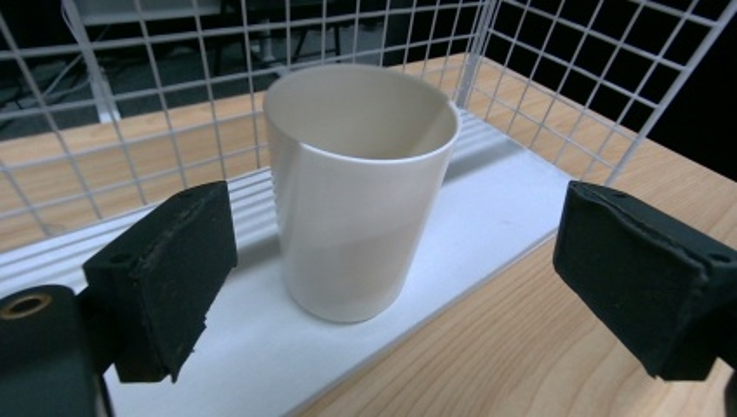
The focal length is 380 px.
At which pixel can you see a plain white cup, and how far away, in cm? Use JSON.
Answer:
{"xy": [362, 190], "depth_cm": 12.1}

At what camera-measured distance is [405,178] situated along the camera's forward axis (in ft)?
0.394

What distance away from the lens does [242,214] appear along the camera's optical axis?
0.234 metres

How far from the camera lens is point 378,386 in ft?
0.602

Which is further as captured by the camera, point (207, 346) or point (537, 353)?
point (537, 353)

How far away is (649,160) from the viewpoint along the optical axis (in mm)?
375

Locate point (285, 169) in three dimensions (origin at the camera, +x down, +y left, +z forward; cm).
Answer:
(-1.4, 2.8, 13.0)

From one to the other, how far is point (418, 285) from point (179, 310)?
0.501 feet

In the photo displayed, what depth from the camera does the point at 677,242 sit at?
0.218 feet

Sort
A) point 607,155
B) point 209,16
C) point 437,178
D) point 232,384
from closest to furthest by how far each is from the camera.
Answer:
point 437,178
point 232,384
point 607,155
point 209,16

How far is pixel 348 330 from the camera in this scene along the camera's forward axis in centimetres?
18.5

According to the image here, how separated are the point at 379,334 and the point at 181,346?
0.125 meters

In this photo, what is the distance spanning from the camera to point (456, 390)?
0.611 feet

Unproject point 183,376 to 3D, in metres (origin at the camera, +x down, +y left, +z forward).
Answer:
(0.072, 0.080, 0.162)

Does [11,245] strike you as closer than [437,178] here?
No

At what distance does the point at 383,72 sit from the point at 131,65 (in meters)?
2.132

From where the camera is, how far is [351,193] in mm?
123

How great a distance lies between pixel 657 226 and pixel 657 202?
0.320 meters
